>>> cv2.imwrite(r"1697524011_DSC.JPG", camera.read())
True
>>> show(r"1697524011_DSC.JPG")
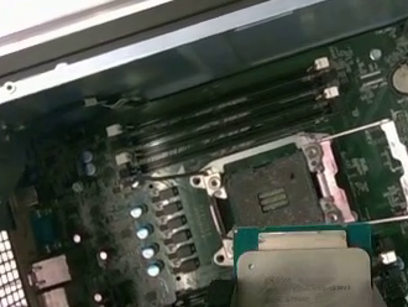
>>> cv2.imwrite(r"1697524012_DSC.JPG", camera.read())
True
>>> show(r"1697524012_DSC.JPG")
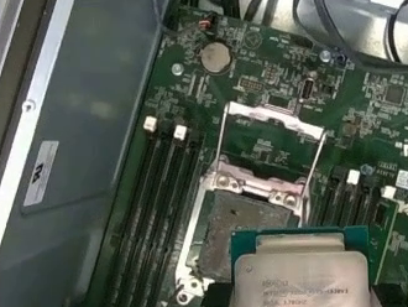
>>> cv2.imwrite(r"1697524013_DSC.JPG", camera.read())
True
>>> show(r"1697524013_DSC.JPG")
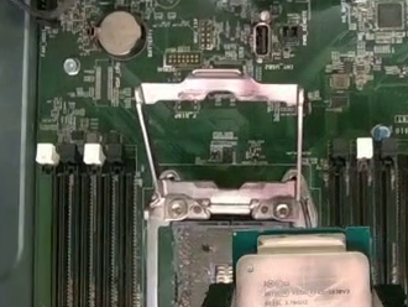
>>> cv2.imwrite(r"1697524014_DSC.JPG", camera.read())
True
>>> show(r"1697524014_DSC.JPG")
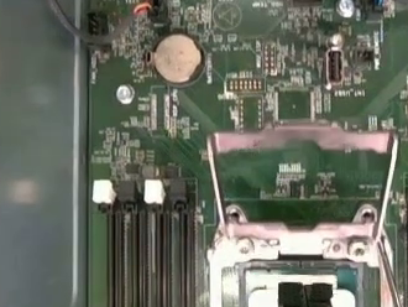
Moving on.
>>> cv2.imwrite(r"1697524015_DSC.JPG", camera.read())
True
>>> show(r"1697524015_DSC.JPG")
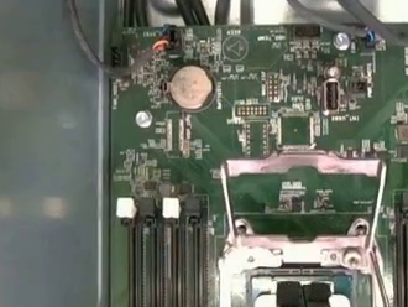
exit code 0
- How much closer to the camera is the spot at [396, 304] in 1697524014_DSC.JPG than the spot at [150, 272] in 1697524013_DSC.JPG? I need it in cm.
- 3.2 centimeters
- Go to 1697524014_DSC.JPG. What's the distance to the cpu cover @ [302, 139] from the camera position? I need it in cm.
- around 19.9 centimeters
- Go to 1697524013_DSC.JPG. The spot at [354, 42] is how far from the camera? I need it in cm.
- around 21.2 centimeters
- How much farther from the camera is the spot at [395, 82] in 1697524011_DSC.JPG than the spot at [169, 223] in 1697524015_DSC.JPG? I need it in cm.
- 8.8 centimeters
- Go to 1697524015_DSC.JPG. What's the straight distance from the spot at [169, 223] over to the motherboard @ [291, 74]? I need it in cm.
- around 8.9 centimeters
